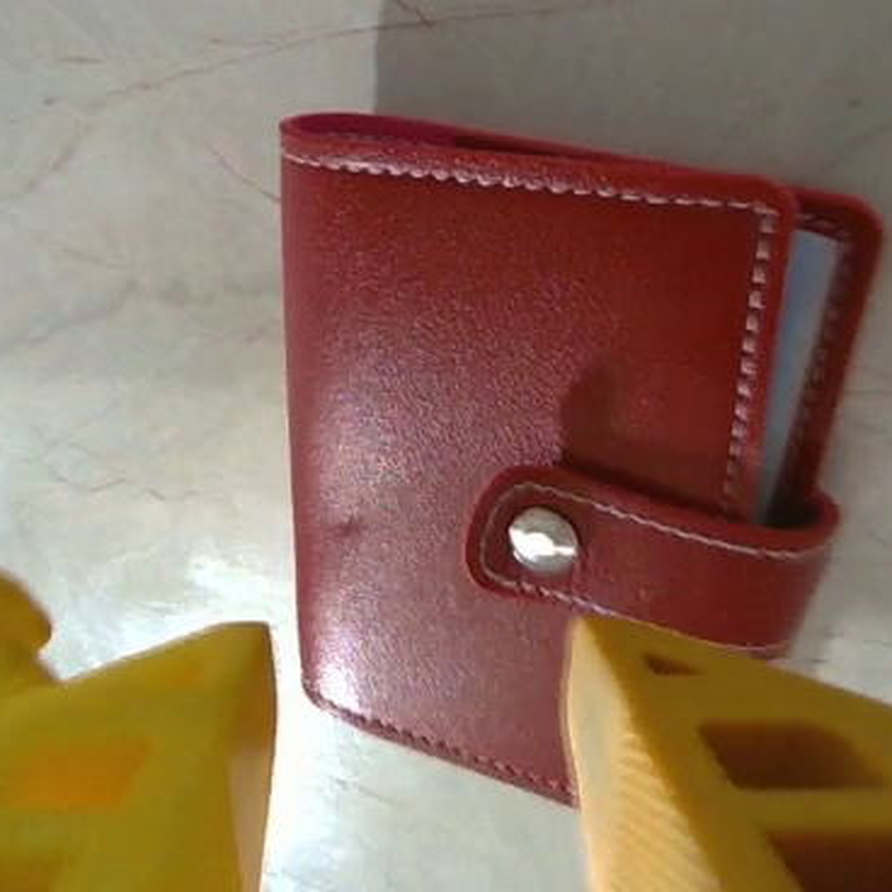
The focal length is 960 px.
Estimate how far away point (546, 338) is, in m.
0.121
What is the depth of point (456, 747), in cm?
15.5
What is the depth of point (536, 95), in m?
0.132
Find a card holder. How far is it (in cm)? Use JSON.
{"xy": [544, 335], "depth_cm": 12.1}
